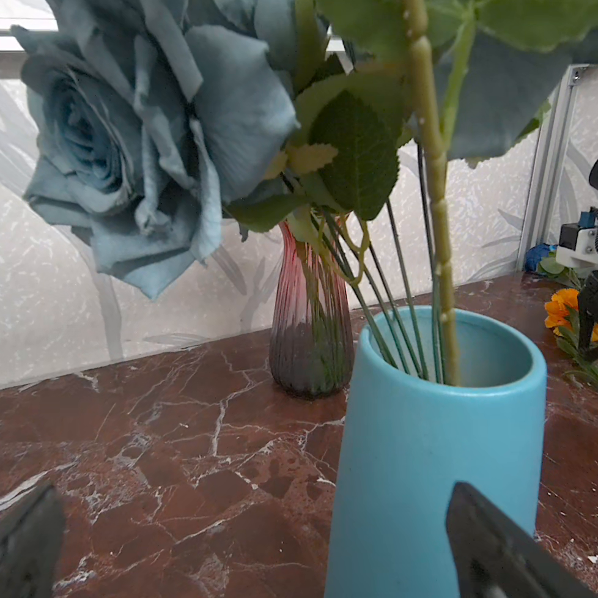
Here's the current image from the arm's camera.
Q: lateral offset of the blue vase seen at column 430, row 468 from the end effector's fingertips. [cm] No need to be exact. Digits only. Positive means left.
-6
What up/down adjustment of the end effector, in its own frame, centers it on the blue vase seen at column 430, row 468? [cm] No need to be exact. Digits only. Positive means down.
4
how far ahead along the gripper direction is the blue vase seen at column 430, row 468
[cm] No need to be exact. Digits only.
4
